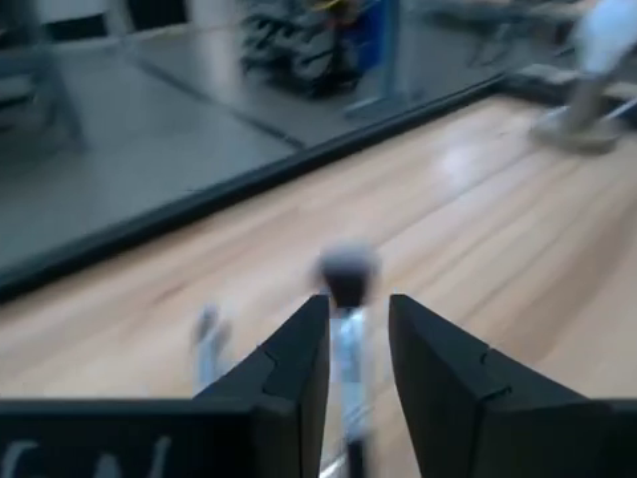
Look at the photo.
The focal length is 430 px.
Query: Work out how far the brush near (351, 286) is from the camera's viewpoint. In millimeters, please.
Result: ~177 mm
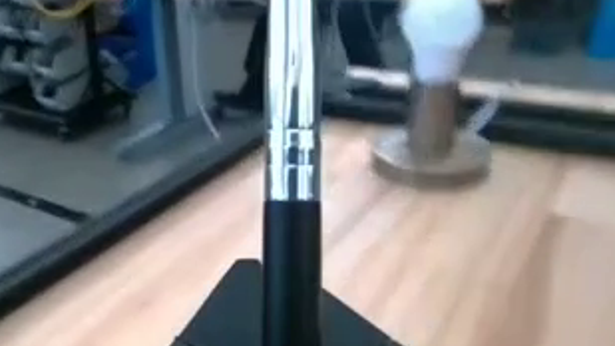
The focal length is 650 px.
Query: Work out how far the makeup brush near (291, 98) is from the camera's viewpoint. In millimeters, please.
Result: ~77 mm
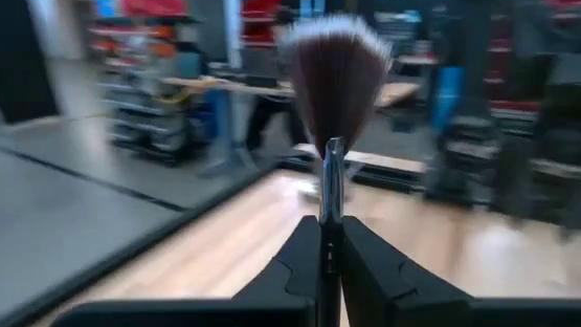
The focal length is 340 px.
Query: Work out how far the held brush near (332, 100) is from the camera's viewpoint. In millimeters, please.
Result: ~98 mm
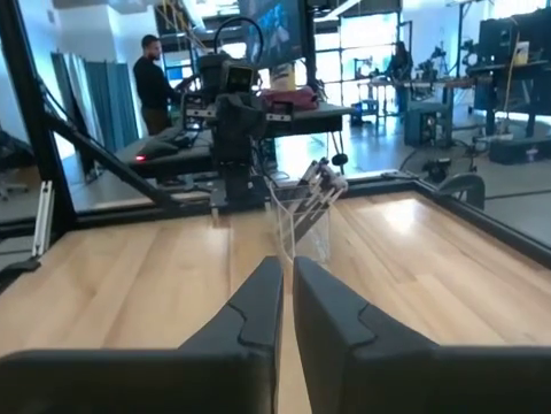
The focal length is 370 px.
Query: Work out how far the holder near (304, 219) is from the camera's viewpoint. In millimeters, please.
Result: ~521 mm
